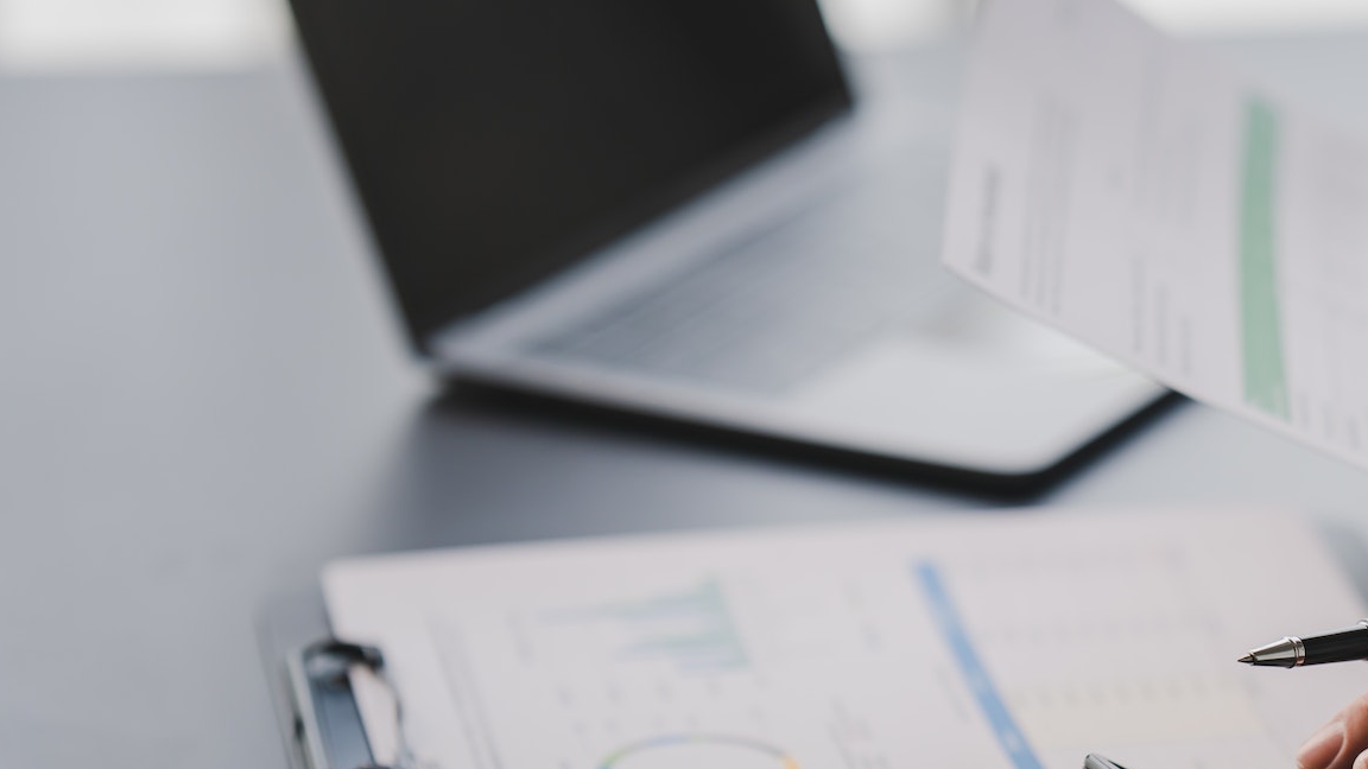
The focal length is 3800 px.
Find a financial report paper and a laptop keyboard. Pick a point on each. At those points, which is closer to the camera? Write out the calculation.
Financial report paper: at (836, 680), depth ≈ 112.3 cm
Laptop keyboard: at (772, 298), depth ≈ 142.3 cm
Comparison: 112.3 < 142.3
Answer: financial report paper
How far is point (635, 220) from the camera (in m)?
1.460
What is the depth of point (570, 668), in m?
1.126
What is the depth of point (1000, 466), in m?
1.272
